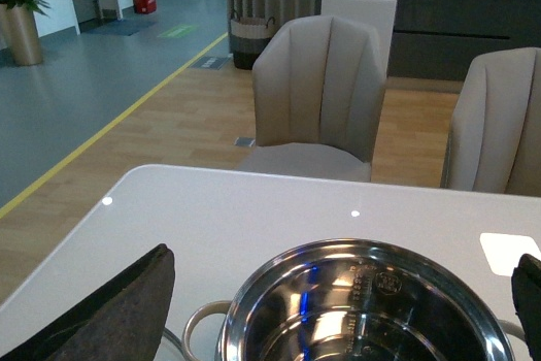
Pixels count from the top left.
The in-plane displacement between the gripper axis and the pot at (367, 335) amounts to 59 millimetres right and 293 millimetres down.
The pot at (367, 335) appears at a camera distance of 434 millimetres.
